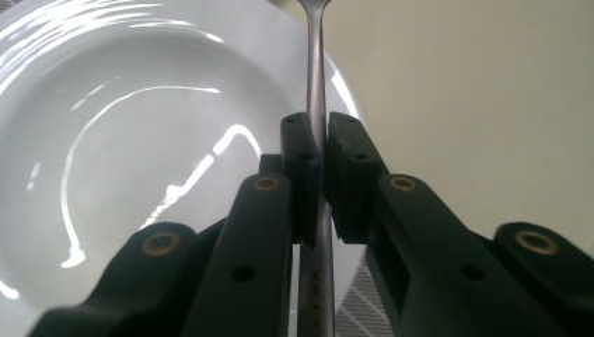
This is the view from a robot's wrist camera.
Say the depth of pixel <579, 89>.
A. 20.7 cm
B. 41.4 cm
A.
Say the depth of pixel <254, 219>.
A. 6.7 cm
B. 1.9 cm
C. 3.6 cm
A.
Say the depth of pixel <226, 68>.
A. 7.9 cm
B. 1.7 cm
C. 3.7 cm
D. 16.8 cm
D.
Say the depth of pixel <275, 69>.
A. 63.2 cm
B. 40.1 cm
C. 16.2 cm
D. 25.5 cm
C.
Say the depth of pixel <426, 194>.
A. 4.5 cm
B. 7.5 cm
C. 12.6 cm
B.
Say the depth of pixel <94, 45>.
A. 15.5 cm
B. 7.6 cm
A.
